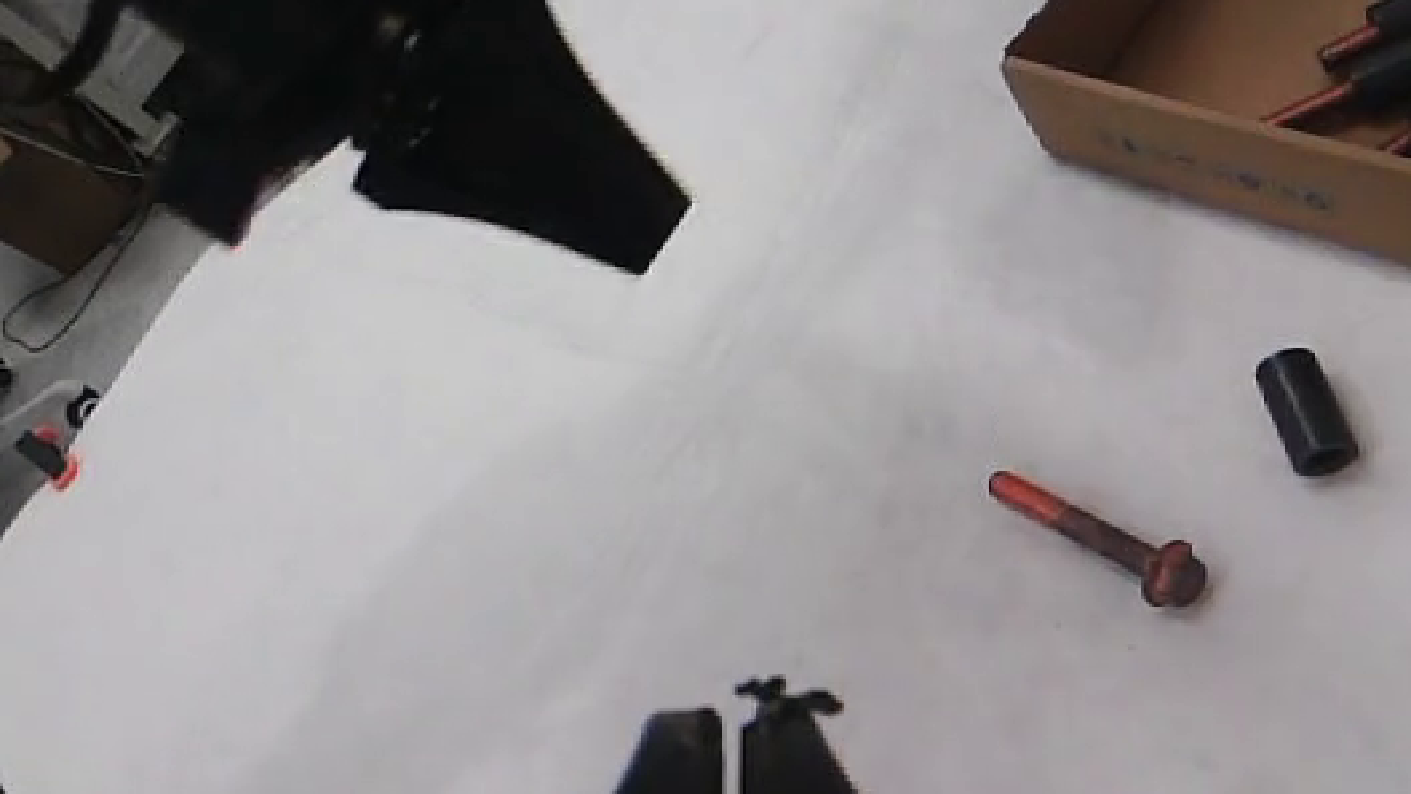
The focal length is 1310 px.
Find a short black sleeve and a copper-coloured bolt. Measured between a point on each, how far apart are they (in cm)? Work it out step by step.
Short black sleeve: pixel (1308, 413), depth ~ 37.9 cm
Copper-coloured bolt: pixel (1099, 541), depth ~ 39.5 cm
Offset across the image ~ 6.7 cm
Depth offset = 39.5 - 37.9 = 1.6 cm
Distance = sqrt(offset across the image**2 + depth offset**2) = sqrt(6.7**2 + 1.6**2) = 6.9 cm
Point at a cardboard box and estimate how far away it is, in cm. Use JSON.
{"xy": [1235, 153], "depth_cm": 40.4}
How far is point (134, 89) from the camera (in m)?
2.221
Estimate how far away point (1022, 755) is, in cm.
38.9
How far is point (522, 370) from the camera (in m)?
0.579
